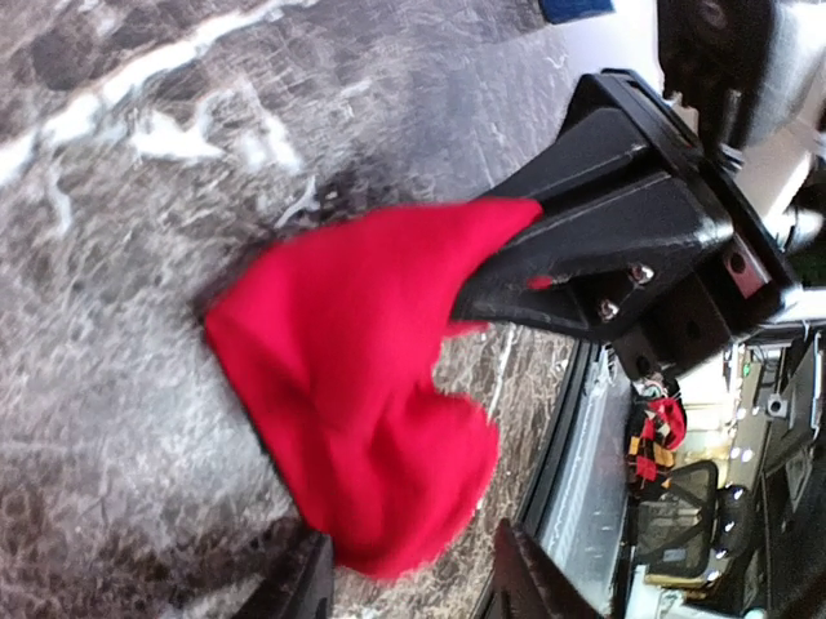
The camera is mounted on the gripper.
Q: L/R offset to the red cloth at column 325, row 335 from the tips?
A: 1.7 centimeters to the left
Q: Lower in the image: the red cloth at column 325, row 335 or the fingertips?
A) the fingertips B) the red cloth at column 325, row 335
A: A) the fingertips
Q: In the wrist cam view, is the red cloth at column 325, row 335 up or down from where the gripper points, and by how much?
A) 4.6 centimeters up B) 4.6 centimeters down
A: A) 4.6 centimeters up
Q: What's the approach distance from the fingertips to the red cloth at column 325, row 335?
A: 1.2 centimeters
